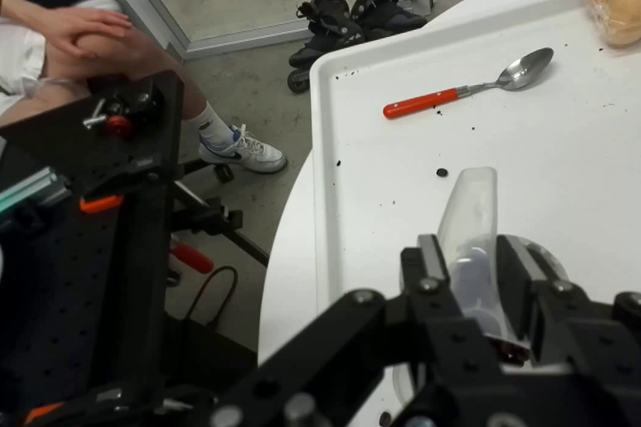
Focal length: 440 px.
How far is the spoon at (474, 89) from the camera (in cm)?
47.2
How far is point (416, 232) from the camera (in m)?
0.435
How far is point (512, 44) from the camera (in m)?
0.528
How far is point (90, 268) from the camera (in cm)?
38.9
